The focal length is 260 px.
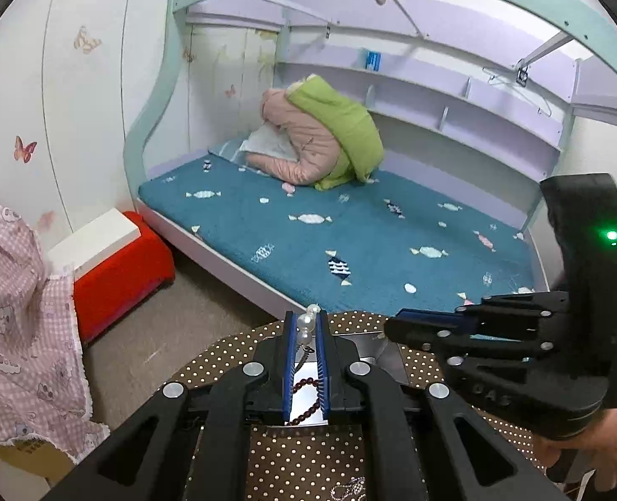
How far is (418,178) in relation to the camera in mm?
1481

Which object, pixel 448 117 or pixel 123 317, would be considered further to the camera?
pixel 448 117

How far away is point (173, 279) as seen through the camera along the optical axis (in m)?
1.187

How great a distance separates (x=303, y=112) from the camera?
3.643 ft

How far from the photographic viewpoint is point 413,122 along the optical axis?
4.081ft

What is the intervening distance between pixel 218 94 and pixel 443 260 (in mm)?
1481

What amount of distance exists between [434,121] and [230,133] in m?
1.257

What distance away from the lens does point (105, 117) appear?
2.540ft

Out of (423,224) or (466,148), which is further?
(466,148)

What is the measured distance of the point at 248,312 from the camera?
45.29 inches

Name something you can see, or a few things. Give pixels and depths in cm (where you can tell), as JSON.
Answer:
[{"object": "teal candy-print cover", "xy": [347, 236], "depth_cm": 98.2}, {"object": "short pearl string", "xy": [305, 330]}, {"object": "red stool", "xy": [124, 270], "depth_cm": 88.7}]

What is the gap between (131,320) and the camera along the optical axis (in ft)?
3.239

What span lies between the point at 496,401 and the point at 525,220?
1.705 m

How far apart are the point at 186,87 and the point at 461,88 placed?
149.7 centimetres

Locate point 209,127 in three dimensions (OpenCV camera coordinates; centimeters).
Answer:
(-59.4, -74.5, 134.5)

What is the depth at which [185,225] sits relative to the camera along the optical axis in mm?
943

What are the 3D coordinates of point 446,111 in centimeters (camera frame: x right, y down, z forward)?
(73.3, -73.6, 107.7)
